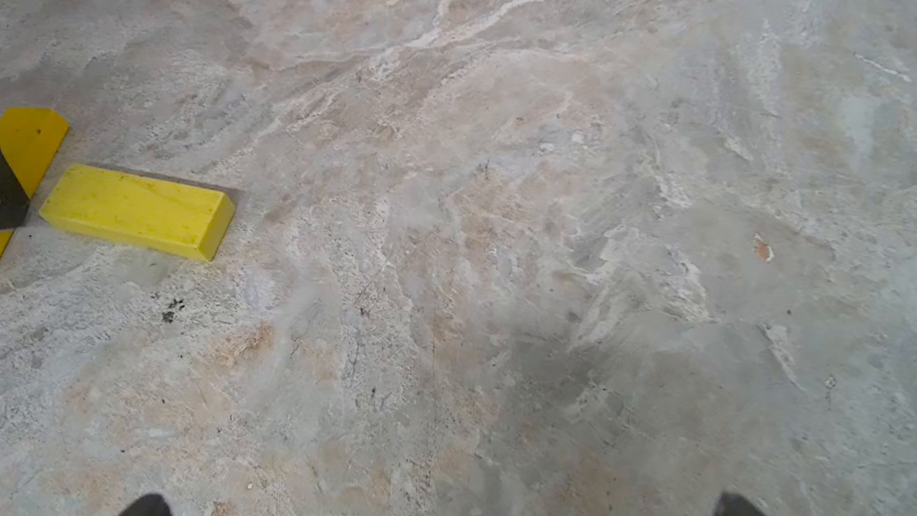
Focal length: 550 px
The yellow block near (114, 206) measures 3 cm across.
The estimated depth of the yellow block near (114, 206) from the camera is 27 cm.
